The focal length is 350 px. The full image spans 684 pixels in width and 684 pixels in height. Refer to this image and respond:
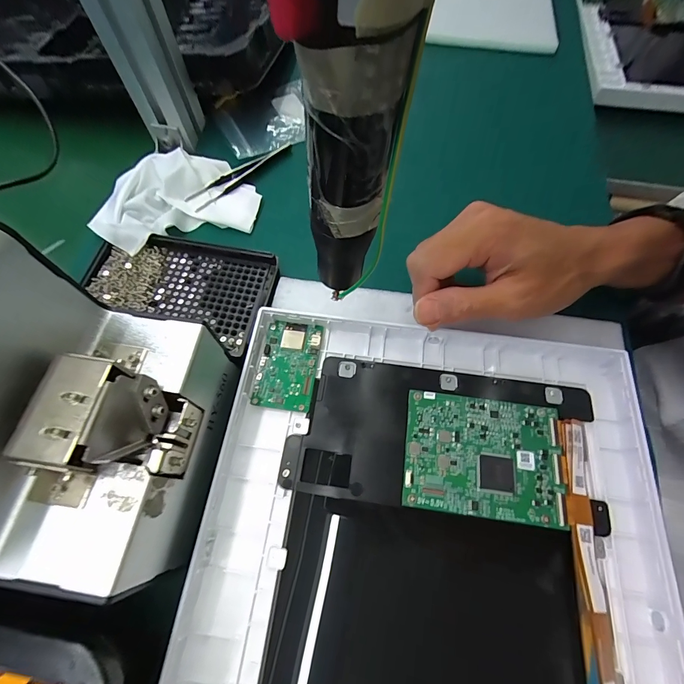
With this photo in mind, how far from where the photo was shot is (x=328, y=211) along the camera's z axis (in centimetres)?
14.6

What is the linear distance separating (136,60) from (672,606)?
0.51 meters

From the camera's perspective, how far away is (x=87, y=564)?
0.14 metres

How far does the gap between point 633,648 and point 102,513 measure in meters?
0.27

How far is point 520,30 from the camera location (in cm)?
55.8

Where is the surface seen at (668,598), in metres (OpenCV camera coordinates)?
(0.171, 0.135, 0.185)

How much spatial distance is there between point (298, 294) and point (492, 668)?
1.304ft

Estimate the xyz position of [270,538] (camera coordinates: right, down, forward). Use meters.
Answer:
(-0.041, 0.114, 0.204)

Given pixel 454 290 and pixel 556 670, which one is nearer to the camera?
pixel 454 290

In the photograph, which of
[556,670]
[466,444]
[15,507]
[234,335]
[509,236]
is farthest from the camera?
[556,670]

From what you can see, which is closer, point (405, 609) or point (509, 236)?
point (509, 236)

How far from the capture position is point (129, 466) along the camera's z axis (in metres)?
0.16

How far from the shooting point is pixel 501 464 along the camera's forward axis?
0.21 metres

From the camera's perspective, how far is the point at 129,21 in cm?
25.9

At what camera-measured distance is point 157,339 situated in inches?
7.15

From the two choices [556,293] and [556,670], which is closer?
[556,293]

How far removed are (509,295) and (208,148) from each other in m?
0.30

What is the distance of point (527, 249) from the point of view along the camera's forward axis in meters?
0.20

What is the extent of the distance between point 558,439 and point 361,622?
11.60 inches

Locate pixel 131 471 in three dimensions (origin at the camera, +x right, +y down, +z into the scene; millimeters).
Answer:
(-93, 57, 156)

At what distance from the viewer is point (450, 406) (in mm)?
227

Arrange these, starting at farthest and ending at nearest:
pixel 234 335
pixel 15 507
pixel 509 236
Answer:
pixel 234 335 > pixel 509 236 > pixel 15 507
